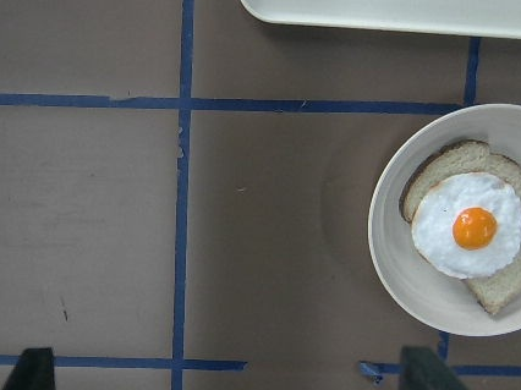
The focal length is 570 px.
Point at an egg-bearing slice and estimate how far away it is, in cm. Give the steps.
Pixel: (466, 224)
Endpoints: (467, 174), (467, 278)
Size in pixels = 278 − 174 = 104 px
Real size ≈ 8.8 cm
Distance from the camera = focal length × real size ÷ size in pixels = 570 × 8.8 ÷ 104 = 48.2 cm
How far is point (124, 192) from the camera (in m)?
0.494
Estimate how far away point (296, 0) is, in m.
0.465
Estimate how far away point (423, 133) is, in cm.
45.9
